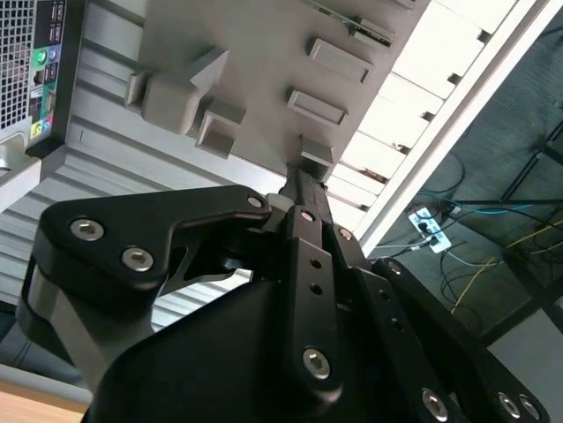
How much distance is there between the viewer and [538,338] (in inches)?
57.97

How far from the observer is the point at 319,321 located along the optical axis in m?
0.076

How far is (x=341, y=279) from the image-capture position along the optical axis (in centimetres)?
11.0

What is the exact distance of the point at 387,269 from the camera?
0.391 feet

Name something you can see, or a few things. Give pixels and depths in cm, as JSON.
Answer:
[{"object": "tray", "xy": [255, 53], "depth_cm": 31.4}]

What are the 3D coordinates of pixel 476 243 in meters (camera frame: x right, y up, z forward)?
(0.765, -0.124, 1.362)

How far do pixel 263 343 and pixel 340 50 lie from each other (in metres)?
0.286

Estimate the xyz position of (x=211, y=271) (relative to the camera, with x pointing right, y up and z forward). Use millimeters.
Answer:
(-22, -19, 111)

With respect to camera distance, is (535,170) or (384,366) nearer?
(384,366)

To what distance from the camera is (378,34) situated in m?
0.283

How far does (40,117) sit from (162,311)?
0.994 ft

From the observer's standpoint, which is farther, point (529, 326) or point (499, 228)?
point (529, 326)

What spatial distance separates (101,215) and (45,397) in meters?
1.104

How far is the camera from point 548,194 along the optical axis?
1.270 metres

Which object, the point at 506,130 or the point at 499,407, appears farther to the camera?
the point at 506,130

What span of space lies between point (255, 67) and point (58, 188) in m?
0.274

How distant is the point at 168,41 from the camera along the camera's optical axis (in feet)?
1.024

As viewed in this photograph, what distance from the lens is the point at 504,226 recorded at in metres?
1.322
